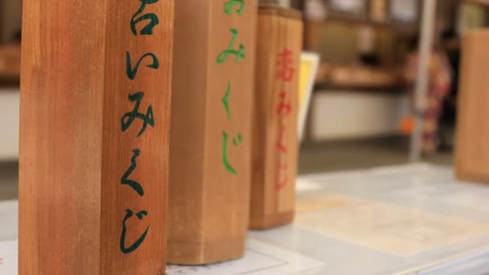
**Question:** Give me the depth of the wooden omikuji box @ column 276, row 117. No need to be exact.
**Answer:** Approximately 42 inches

**Question:** How far off is pixel column 58, row 47 from whoever took this picture? No need to be exact.
**Answer:** Approximately 29 inches

**Question:** How far does the camera sit from pixel column 200, row 100? No need to be exact.
**Answer:** Approximately 34 inches

**Question:** For my depth test, please say which of pixel column 60, row 71 and pixel column 212, row 226 is the farther object.
**Answer:** Pixel column 212, row 226

**Question:** How far do you reckon the wooden omikuji box @ column 276, row 117 is from pixel column 60, row 71? No need to be exact.
**Answer:** Approximately 15 inches

